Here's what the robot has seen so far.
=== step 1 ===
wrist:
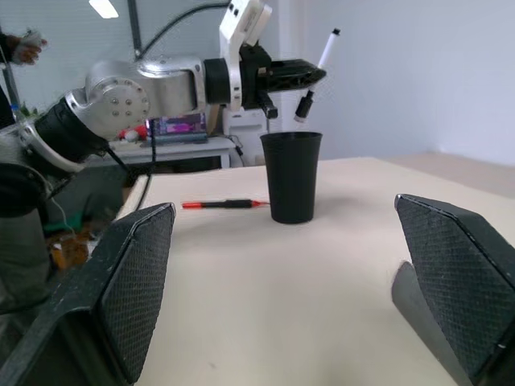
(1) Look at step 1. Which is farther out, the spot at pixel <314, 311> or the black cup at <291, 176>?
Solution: the black cup at <291, 176>
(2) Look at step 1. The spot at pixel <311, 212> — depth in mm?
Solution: 427 mm
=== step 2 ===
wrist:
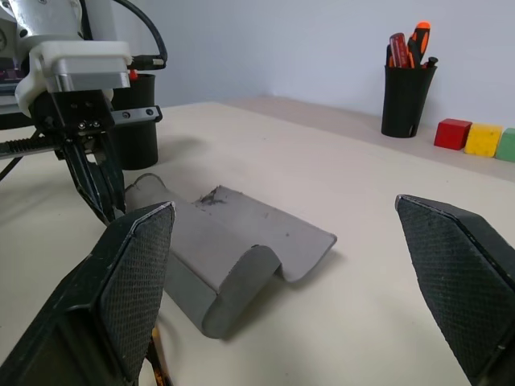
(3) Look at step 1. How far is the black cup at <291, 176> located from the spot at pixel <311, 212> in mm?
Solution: 63 mm
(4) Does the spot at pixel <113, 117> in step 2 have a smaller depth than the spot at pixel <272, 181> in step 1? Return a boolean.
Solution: true
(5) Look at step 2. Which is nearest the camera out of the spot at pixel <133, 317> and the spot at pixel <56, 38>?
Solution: the spot at pixel <133, 317>
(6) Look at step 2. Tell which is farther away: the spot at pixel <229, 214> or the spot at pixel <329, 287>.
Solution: the spot at pixel <229, 214>
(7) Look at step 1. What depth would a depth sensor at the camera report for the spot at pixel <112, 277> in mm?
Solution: 60 mm
